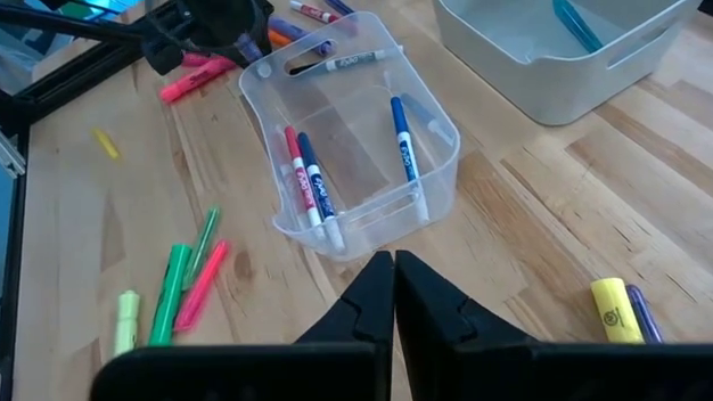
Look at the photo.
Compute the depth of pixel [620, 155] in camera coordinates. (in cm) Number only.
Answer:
28.5
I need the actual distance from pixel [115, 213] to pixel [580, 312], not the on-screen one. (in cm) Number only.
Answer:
46.8
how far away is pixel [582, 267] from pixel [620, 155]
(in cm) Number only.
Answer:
10.0
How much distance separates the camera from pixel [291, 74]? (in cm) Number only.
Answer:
44.4
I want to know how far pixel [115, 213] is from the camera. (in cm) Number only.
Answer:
42.6
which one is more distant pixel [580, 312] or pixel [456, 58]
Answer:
pixel [456, 58]
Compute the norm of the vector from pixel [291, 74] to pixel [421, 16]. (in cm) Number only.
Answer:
17.0
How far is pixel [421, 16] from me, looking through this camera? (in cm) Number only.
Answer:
43.5
